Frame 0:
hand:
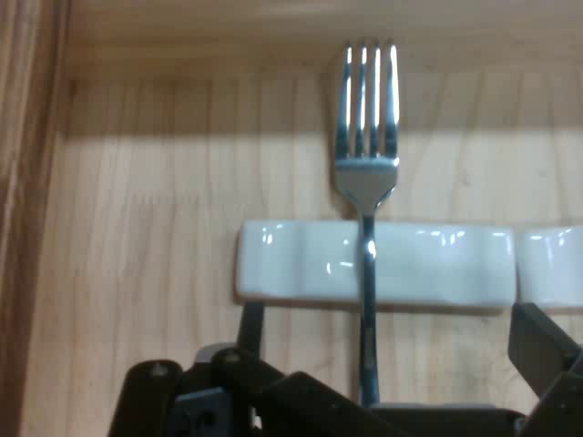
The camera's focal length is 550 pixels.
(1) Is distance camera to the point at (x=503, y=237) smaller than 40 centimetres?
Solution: yes
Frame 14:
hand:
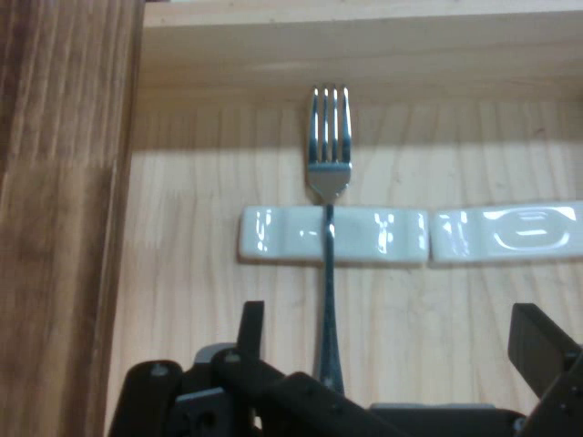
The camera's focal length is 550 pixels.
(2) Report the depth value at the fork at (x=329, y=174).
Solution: 35.0 centimetres
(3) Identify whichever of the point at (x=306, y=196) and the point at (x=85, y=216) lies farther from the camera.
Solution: the point at (x=306, y=196)
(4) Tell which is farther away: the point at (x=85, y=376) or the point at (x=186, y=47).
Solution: the point at (x=186, y=47)
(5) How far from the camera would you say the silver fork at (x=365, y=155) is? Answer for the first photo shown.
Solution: 24.5 centimetres
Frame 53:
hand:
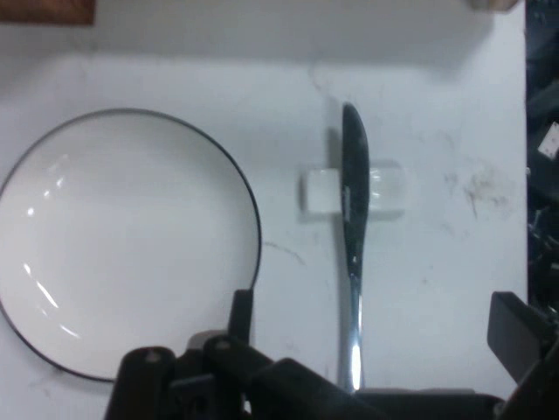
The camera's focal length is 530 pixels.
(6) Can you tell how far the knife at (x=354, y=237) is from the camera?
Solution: 35.5 centimetres
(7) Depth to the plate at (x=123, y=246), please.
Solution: 36.8 centimetres
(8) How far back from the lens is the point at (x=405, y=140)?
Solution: 37.5 centimetres
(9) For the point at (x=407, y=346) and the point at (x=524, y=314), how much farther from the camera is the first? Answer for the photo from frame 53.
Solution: 21.2 centimetres
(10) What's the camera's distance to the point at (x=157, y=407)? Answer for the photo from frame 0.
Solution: 10.8 centimetres
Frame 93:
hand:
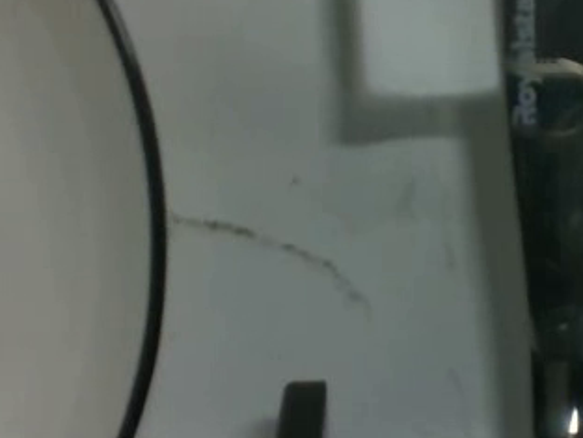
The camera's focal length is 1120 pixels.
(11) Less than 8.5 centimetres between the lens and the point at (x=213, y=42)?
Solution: no
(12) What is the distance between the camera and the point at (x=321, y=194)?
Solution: 20.1 centimetres
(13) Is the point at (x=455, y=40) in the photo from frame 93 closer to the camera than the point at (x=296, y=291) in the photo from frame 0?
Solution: yes
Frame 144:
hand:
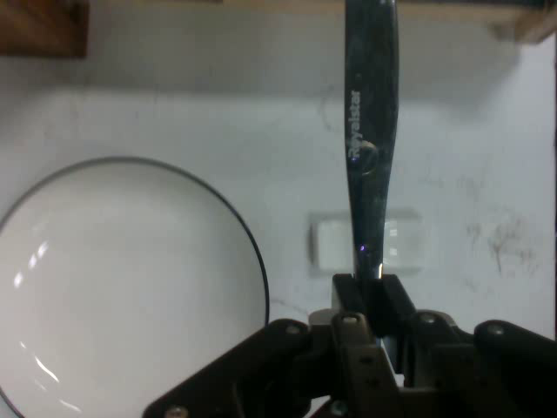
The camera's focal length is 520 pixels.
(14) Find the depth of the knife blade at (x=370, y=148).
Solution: 17.4 centimetres
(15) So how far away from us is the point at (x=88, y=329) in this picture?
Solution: 34.1 centimetres
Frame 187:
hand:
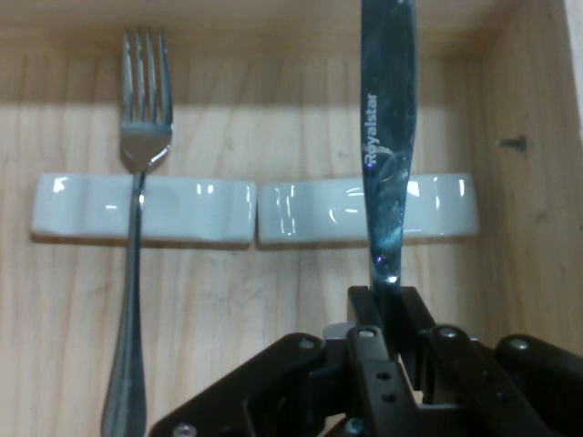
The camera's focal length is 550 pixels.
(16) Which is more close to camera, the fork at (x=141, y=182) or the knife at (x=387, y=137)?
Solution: the knife
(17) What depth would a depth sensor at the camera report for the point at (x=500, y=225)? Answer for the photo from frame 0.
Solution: 24.2 centimetres
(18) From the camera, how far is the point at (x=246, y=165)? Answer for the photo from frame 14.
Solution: 36.7 centimetres
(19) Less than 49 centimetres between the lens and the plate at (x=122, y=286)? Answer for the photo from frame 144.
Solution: yes
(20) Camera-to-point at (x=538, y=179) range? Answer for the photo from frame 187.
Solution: 24.6 centimetres
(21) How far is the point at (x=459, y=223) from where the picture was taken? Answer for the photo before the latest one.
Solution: 34.3 centimetres
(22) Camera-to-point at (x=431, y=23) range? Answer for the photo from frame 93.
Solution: 18.6 centimetres
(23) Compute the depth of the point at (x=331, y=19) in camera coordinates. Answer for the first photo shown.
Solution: 22.7 centimetres
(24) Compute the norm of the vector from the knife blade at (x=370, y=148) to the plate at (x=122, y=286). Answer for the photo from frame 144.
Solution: 22.5 centimetres
